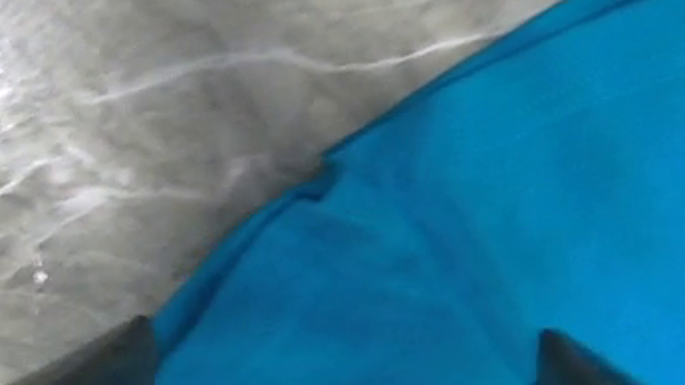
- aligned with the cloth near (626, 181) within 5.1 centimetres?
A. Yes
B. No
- B
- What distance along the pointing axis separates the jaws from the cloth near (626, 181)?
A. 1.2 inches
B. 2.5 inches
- B
